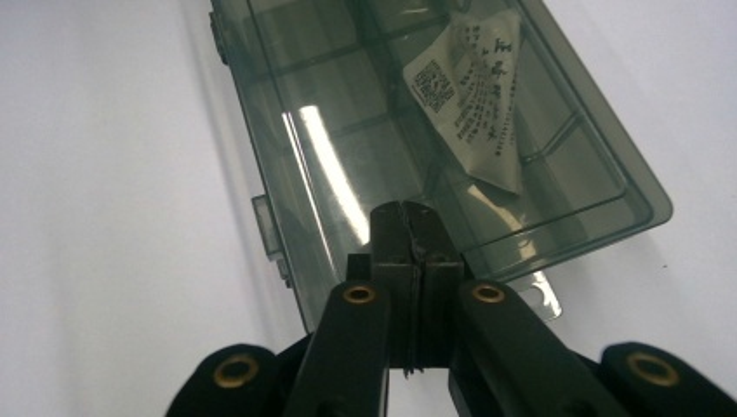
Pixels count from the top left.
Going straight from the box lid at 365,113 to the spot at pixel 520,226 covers 96 millimetres.
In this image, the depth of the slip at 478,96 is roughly 178 millimetres.
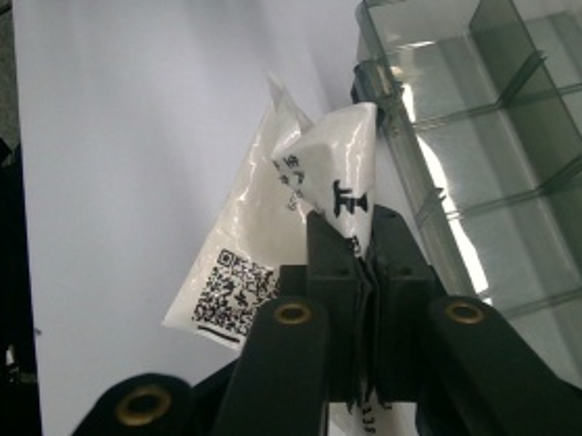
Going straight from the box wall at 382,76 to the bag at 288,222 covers 116 millimetres.
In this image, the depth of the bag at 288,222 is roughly 97 millimetres.
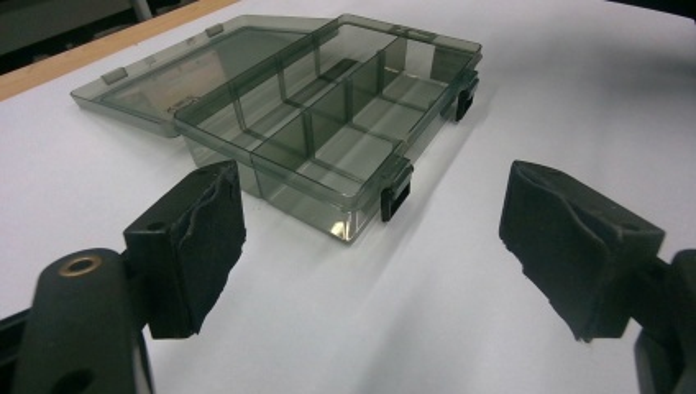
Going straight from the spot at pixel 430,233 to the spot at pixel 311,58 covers 191 millimetres.
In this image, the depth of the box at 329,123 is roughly 251 millimetres.
